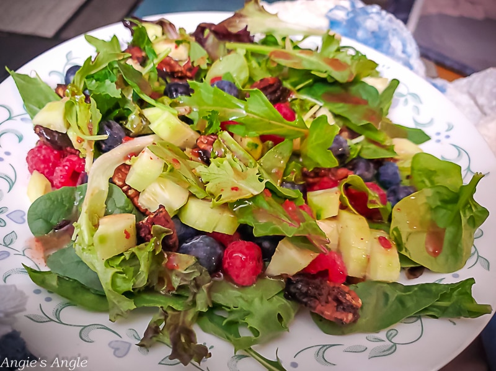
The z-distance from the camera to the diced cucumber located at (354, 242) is 248 mm.
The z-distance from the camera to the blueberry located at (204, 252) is 238 mm.
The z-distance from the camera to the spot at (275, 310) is 228 mm.
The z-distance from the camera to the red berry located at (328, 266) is 242 mm.
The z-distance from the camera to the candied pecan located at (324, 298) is 230 mm.
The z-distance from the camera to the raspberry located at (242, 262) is 235 mm.
